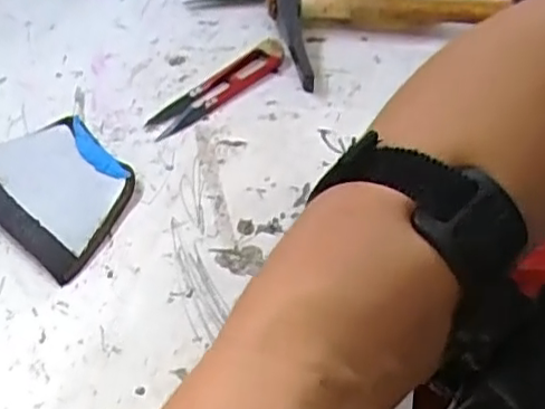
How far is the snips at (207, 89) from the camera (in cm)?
41.9
